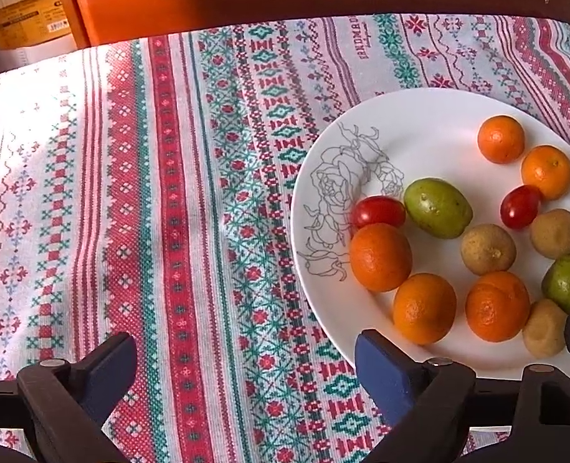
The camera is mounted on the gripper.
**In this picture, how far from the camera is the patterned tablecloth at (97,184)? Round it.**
~25 cm.

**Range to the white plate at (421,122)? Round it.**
~27 cm.

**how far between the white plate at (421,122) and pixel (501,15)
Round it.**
~16 cm.

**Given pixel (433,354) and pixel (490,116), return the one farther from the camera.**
Pixel (490,116).

